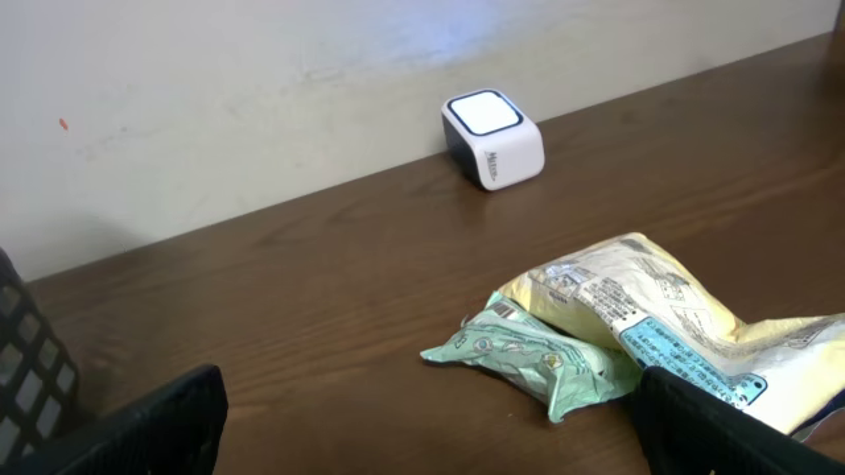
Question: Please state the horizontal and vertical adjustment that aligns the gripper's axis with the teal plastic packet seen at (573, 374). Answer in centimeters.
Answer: Right by 8 centimeters and down by 10 centimeters

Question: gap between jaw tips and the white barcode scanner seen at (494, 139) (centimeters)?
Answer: About 42 centimeters

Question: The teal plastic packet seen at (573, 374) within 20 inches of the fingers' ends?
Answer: Yes

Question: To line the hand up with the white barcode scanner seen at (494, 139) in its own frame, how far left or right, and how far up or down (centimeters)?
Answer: Right by 8 centimeters and down by 4 centimeters

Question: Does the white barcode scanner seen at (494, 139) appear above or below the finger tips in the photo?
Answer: Above

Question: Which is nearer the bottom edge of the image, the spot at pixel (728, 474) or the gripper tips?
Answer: The spot at pixel (728, 474)

